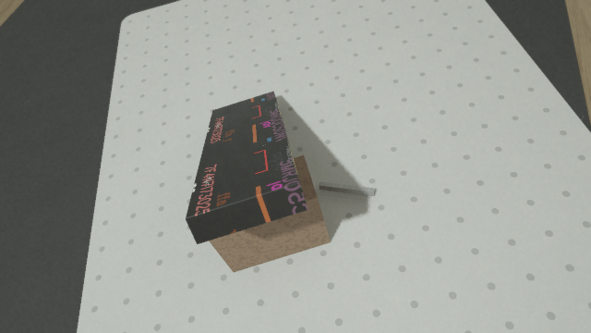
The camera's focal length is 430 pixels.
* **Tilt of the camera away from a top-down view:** 38 deg
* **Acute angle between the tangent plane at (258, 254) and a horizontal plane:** 90 deg
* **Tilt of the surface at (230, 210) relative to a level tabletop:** 60 deg
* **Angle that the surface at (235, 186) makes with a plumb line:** 62 deg
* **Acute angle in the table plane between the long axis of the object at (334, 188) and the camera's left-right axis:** 15 deg
